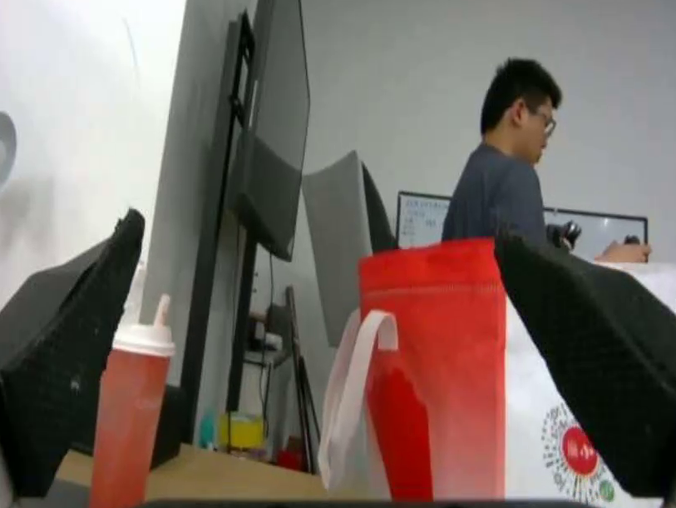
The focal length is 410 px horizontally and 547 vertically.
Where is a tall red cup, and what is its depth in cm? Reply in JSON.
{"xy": [135, 376], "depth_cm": 46.5}
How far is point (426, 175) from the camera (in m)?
2.734
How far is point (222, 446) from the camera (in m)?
1.036
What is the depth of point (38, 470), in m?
0.078
